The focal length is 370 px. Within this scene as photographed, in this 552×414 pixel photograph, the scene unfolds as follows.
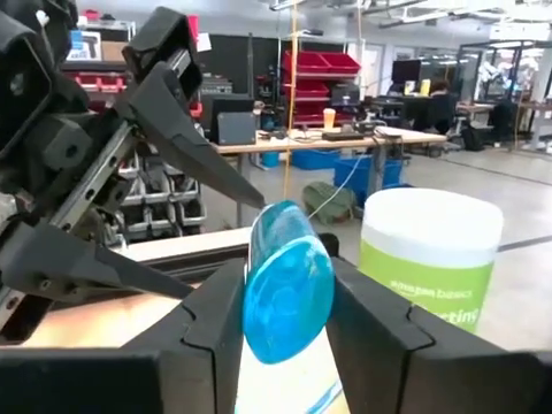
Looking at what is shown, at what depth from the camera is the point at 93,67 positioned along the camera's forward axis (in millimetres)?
1887

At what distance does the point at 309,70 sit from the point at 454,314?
15.945 feet

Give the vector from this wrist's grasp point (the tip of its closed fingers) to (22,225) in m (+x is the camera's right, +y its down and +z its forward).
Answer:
(-0.106, -0.011, 0.035)

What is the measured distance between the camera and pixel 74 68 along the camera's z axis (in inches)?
73.41

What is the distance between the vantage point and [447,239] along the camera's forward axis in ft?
0.913

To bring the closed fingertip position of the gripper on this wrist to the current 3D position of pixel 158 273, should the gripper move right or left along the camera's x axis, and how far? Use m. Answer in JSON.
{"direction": "left", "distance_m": 0.052}

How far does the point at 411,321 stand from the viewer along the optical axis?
69 millimetres

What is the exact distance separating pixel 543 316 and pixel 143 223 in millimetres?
2217

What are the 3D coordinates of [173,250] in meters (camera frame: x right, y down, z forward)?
(-0.190, 0.079, 0.669)

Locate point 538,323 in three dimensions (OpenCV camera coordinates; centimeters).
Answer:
(132.3, 59.1, 197.4)

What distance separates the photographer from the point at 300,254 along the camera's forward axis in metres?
0.091

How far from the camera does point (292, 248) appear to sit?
91 mm

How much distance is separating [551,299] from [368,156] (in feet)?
5.231

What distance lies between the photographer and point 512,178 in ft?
14.883

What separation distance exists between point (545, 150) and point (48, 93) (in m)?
7.005

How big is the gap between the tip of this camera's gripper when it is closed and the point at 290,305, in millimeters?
19

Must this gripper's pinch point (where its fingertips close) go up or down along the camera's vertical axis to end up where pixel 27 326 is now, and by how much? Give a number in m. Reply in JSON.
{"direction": "down", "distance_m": 0.041}

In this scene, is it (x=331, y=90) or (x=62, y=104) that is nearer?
(x=62, y=104)

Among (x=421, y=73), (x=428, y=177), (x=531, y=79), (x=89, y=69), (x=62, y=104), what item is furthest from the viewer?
(x=531, y=79)

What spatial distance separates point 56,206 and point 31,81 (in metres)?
0.055

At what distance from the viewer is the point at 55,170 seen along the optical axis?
163 millimetres

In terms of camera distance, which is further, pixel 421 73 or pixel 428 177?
pixel 421 73

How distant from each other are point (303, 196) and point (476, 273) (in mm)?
3009

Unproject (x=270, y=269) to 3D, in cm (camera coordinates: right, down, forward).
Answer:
(-0.1, 1.5, 9.0)

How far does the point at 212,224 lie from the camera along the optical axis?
8.719ft

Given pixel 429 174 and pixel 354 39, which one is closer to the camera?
pixel 429 174

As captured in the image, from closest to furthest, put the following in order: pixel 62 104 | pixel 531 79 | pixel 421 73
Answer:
1. pixel 62 104
2. pixel 421 73
3. pixel 531 79
